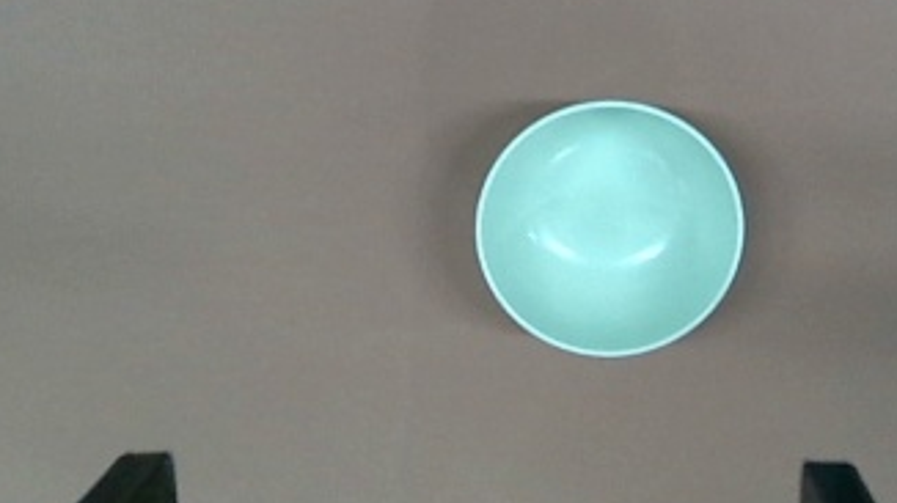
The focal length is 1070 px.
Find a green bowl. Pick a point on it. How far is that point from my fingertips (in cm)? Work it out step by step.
Where the fingertips would meet: at (498, 485), depth: about 16.4 cm
Green bowl: at (606, 215), depth: about 58.4 cm
Ahead = object depth - fingertip depth = 58.4 - 16.4 = 42.0 cm
Right of the fingertips: about 3.2 cm
Down from the fingertips: about 0.5 cm
Straight-line distance = sqrt(ahead^2 + right^2 + down^2) = sqrt(42.0^2 + 3.2^2 + 0.5^2) = 42.1 cm
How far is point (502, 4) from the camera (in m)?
0.564
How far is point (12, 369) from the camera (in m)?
0.606
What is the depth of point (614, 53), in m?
0.570
